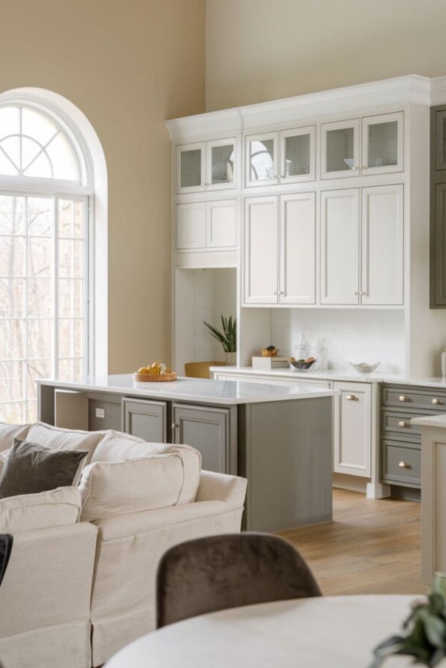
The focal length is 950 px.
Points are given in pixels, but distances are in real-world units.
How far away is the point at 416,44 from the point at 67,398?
3.72 meters

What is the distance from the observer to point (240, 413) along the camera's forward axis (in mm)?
5471

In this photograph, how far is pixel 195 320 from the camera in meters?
8.81

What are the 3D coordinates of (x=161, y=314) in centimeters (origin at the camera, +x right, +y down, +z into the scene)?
(-56, -18, 859)

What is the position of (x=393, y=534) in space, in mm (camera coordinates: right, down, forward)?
(1025, 1200, 5702)

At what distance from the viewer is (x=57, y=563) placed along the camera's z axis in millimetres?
3415

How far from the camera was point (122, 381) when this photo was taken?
6.63m

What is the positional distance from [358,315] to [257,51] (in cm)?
263

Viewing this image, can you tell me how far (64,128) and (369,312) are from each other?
3.05 m

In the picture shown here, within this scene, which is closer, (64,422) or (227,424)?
(227,424)

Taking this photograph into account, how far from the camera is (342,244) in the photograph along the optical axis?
7125 mm

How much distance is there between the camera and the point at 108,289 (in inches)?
323

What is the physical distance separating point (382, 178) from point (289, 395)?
6.69ft

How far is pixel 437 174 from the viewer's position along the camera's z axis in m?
6.71

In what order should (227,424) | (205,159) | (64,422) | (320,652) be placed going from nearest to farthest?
(320,652) → (227,424) → (64,422) → (205,159)

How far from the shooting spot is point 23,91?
25.4ft

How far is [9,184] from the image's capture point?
25.3 ft

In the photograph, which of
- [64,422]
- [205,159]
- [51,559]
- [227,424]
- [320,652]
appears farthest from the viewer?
[205,159]

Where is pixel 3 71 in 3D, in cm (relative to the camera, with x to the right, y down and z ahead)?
(-173, -207, 747)

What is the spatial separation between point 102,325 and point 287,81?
264 cm

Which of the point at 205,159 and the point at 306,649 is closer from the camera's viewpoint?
the point at 306,649

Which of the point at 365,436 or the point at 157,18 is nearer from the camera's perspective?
the point at 365,436

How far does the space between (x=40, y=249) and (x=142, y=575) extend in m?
4.72
